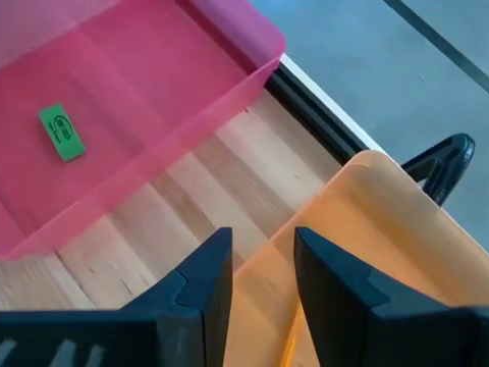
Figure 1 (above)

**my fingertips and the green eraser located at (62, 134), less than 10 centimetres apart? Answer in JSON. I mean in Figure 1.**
{"estimate": false}

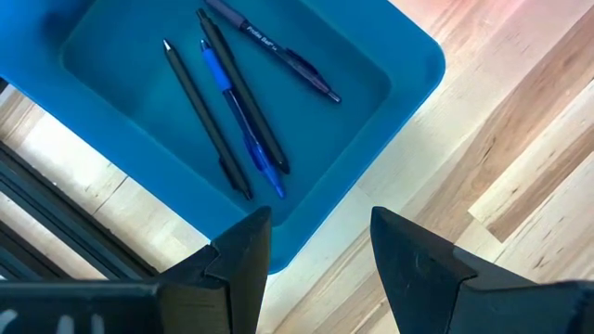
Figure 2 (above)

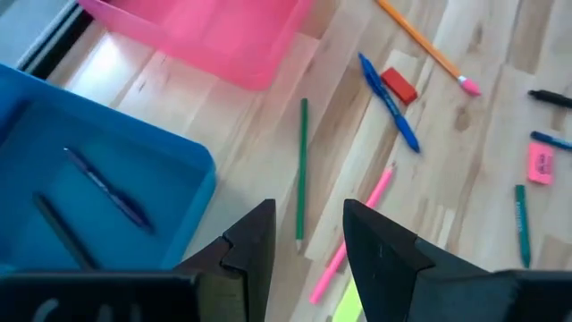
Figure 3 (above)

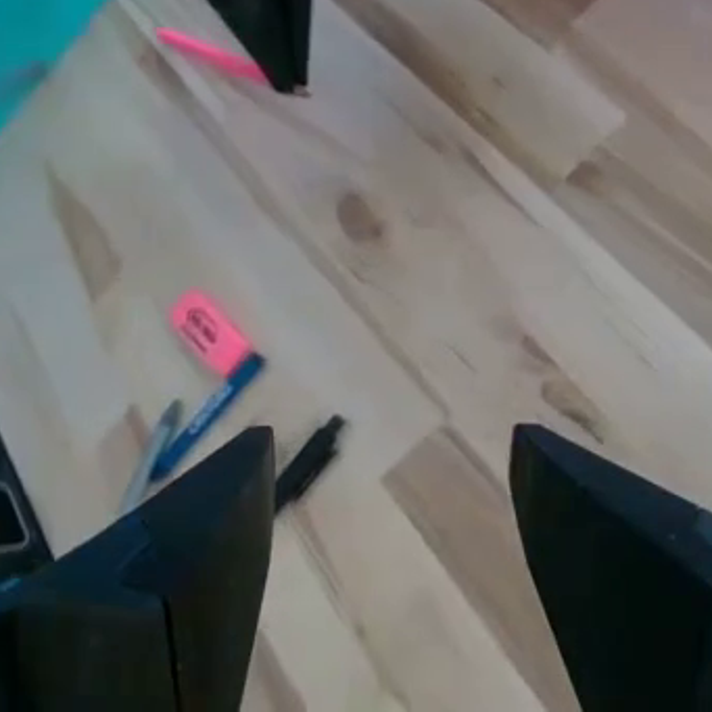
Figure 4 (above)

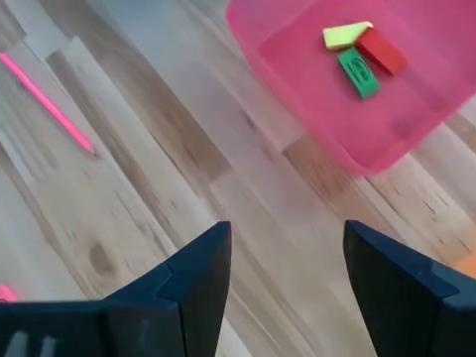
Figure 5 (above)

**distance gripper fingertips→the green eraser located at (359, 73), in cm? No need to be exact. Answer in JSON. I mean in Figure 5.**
{"estimate_cm": 24}

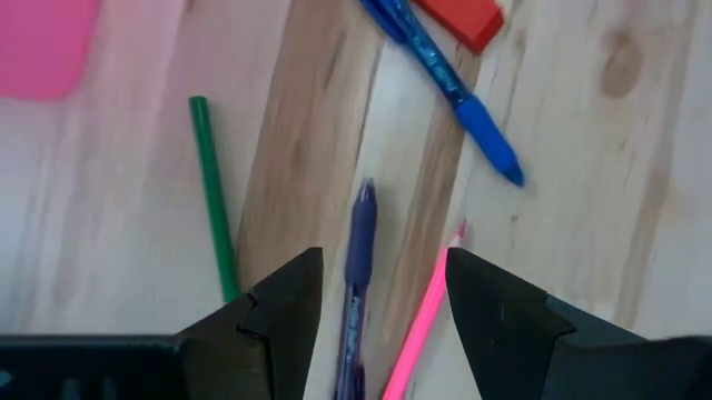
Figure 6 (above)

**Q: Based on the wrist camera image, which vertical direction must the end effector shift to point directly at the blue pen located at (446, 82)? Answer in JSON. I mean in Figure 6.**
{"estimate": "up"}

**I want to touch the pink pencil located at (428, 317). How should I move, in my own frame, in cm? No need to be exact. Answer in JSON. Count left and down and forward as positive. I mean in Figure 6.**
{"left_cm": -2, "down_cm": 5, "forward_cm": 4}

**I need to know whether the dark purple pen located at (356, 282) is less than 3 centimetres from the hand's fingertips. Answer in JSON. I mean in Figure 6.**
{"estimate": false}

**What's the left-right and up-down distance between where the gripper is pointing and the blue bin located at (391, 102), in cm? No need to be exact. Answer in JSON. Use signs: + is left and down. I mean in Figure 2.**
{"left_cm": -7, "down_cm": -2}

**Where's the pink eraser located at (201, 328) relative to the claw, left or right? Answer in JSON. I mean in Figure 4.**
{"estimate": "left"}

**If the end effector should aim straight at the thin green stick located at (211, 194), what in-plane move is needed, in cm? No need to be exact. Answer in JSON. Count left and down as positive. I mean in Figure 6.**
{"left_cm": 7, "down_cm": -1}

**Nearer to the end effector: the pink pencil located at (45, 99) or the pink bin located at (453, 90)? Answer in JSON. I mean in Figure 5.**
{"estimate": "pink bin"}

